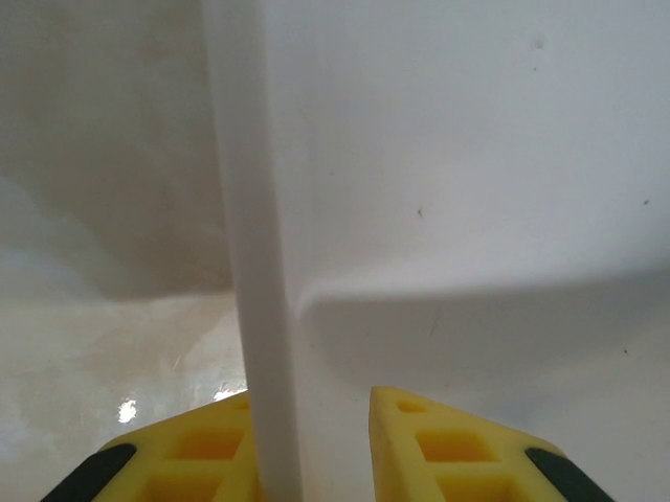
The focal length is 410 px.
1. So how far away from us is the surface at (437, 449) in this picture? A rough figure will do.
7 cm.
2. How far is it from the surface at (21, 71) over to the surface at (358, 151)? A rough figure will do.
8 cm.
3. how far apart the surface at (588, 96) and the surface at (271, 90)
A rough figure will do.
9 cm.
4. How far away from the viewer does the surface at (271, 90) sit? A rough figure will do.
10 cm.
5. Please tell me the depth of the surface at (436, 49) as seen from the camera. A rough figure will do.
11 cm.
